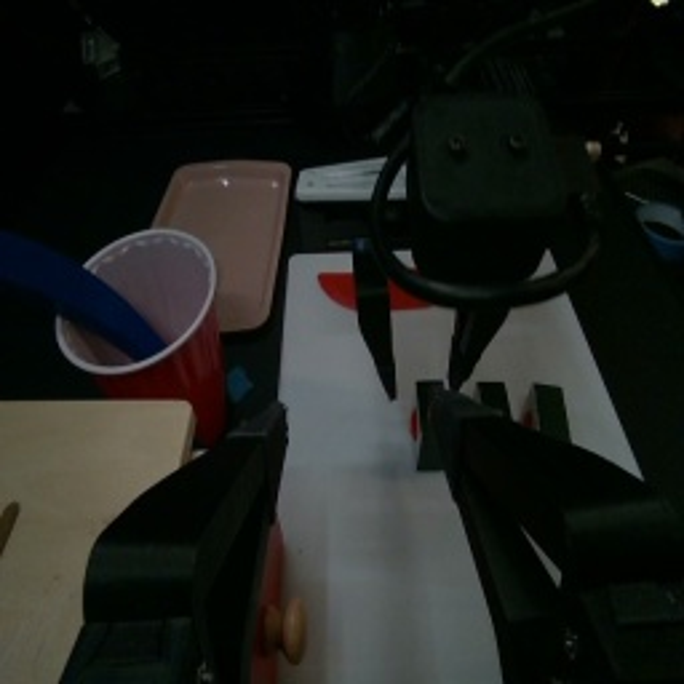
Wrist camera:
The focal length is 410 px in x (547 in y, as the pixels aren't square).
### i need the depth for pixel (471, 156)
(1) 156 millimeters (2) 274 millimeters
(1)

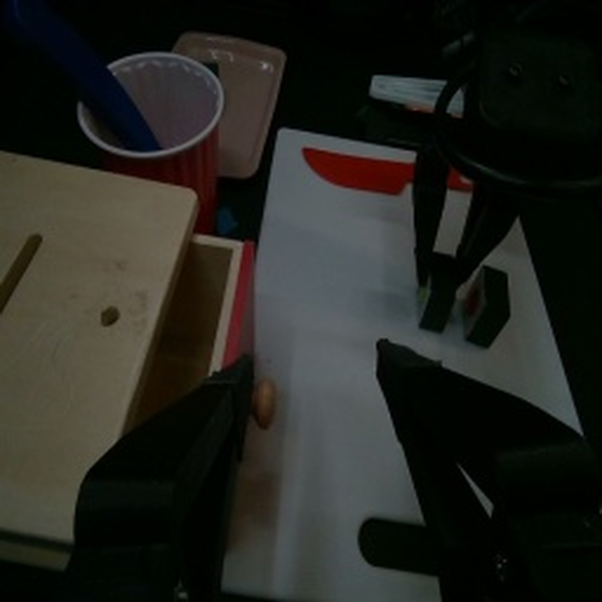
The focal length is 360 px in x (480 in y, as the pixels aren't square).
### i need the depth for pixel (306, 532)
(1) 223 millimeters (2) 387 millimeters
(1)

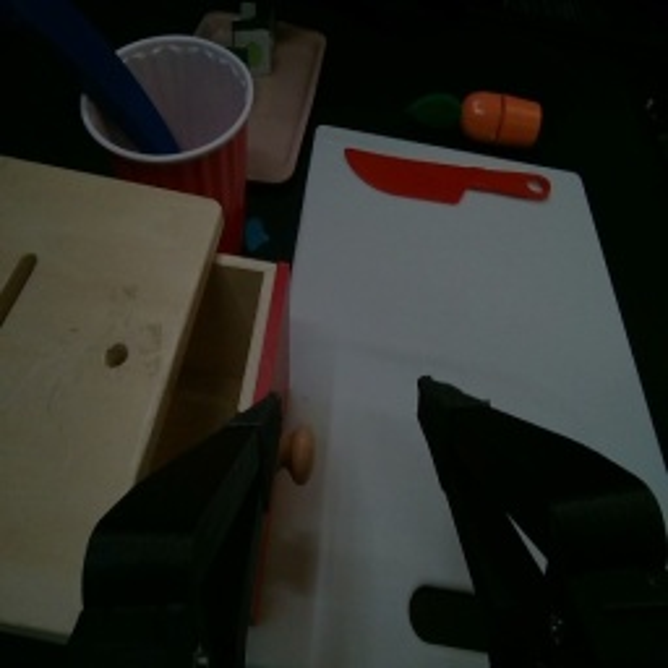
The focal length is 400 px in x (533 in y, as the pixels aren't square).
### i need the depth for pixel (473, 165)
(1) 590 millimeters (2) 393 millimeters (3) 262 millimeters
(2)

